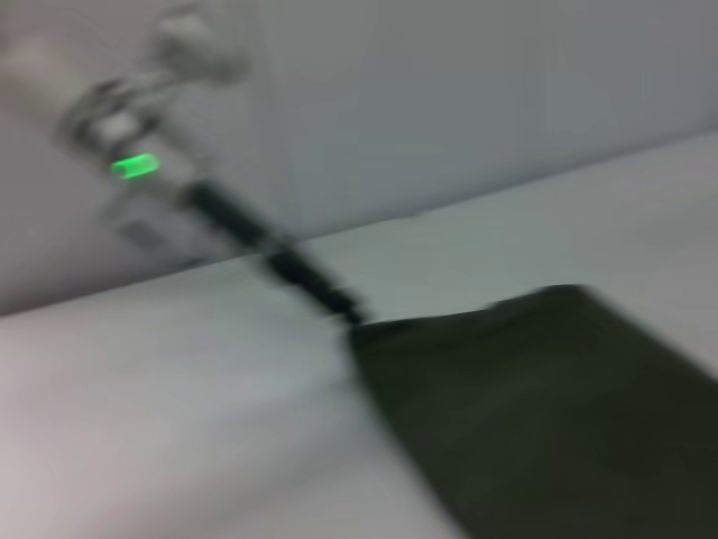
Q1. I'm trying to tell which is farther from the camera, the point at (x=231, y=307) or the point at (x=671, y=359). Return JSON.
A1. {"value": "point at (x=231, y=307)"}

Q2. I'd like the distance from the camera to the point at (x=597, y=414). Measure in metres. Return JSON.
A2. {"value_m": 0.452}

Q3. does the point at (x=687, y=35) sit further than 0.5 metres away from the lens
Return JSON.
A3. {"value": true}

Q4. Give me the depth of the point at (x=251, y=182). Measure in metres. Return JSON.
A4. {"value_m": 0.832}

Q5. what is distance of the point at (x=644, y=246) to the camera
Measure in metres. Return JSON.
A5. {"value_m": 0.720}

